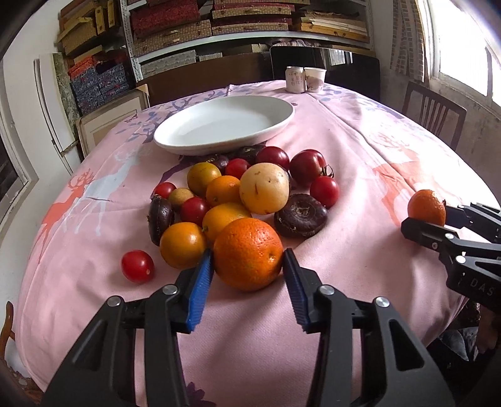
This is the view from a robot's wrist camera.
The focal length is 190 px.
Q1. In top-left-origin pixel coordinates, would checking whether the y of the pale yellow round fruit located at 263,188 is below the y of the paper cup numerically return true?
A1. no

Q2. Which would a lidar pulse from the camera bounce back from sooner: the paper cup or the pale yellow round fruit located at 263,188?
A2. the pale yellow round fruit

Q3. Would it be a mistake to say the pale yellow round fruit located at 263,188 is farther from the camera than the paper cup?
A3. yes

